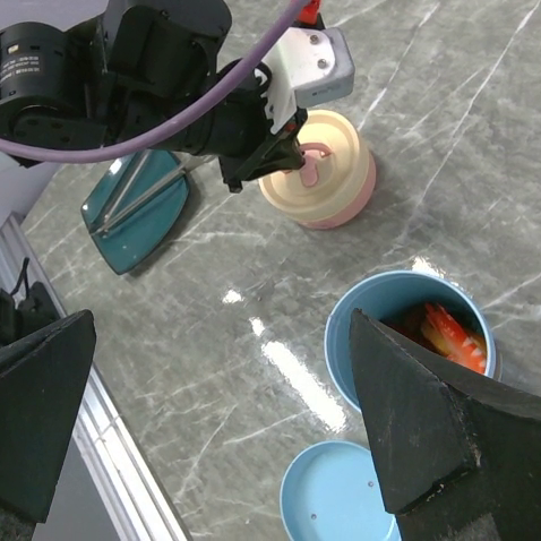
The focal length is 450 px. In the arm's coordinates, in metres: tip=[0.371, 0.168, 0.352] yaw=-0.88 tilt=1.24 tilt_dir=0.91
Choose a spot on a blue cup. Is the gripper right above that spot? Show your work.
Blue cup: pixel (386, 294)
Where the gripper would land: (420, 375)
Offset right in the image ≈ 0.002 m
Offset up in the image ≈ 0.056 m
Image right, in the arm's axes = (cos(yaw), sin(yaw)) = (cos(-0.88), sin(-0.88)) = (0.637, -0.771)
Image up, in the arm's axes = (-sin(yaw), cos(yaw)) = (0.771, 0.637)
Move = offset right · image right + offset up · image up = 0.002 · (0.637, -0.771) + 0.056 · (0.771, 0.637) = (0.044, 0.034) m
New position = tip + move = (0.371, 0.168) + (0.044, 0.034) = (0.415, 0.202) m
Length of the move = √(0.044² + 0.034²) = 0.056 m
Lined up (within 0.02 m)? 0.056 ≥ 0.02, so no
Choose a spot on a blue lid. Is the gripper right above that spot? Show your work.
Blue lid: pixel (331, 500)
Where the gripper would land: (420, 375)
Offset right in the image ≈ -0.091 m
Offset up in the image ≈ -0.117 m
Image right, in the arm's axes = (cos(yaw), sin(yaw)) = (cos(-0.88), sin(-0.88)) = (0.637, -0.771)
Image up, in the arm's axes = (-sin(yaw), cos(yaw)) = (0.771, 0.637)
Move = offset right · image right + offset up · image up = -0.091 · (0.637, -0.771) + (-0.117) · (0.771, 0.637) = (-0.148, -0.004) m
New position = tip + move = (0.371, 0.168) + (-0.148, -0.004) = (0.223, 0.164) m
Length of the move = √((-0.148)² + (-0.004)²) = 0.148 m
Lined up (within 0.02 m)? 0.148 ≥ 0.02, so no
